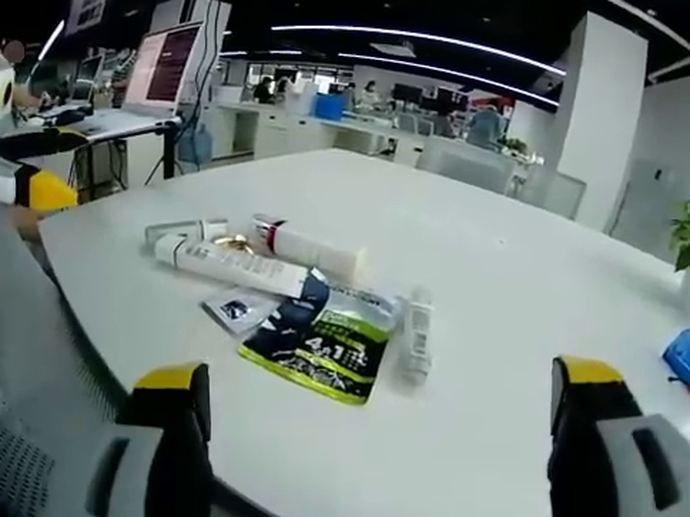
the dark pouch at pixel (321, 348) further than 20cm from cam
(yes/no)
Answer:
Yes
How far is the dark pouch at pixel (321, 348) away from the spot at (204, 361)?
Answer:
10cm
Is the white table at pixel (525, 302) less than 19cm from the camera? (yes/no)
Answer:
No
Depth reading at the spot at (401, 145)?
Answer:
234cm
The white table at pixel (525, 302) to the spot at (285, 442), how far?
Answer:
36cm
